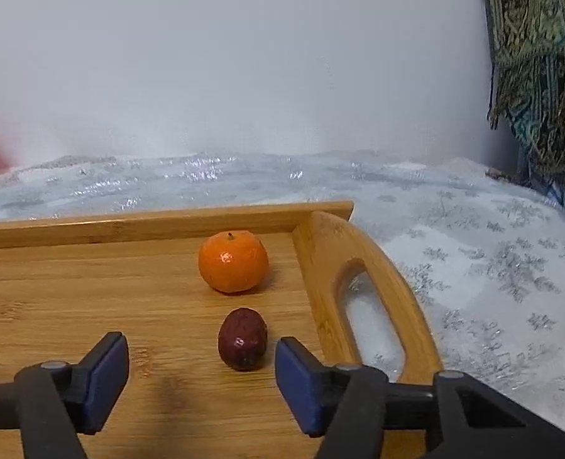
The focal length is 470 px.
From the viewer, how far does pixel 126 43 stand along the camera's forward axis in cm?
54.1

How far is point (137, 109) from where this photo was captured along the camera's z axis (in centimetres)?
58.1

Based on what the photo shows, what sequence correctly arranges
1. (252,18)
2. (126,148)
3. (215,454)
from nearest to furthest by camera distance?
1. (215,454)
2. (252,18)
3. (126,148)

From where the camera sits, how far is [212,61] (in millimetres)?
566

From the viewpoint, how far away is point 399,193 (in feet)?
1.38

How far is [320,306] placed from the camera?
235 millimetres

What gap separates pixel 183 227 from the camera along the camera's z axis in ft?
0.99

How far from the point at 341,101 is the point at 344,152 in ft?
0.23

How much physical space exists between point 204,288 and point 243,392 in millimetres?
81

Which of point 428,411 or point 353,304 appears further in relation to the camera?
point 353,304

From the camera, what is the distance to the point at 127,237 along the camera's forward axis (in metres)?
0.30

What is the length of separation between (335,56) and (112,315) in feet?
1.54

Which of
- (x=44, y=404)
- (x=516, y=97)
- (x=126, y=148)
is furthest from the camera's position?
(x=126, y=148)

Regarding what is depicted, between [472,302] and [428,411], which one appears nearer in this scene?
[428,411]

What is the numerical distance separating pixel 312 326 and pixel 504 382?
0.10 metres

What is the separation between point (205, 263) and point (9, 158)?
1.647ft

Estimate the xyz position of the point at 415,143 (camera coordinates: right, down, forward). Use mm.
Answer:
(192, -121, 641)

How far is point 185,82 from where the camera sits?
57.3 cm

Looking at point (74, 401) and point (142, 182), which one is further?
point (142, 182)

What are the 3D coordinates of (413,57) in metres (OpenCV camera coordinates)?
(0.183, -0.229, 0.588)

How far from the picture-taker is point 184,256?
11.19 inches

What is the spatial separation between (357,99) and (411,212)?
0.925 feet

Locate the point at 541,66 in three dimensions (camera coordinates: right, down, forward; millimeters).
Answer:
(306, -182, 458)
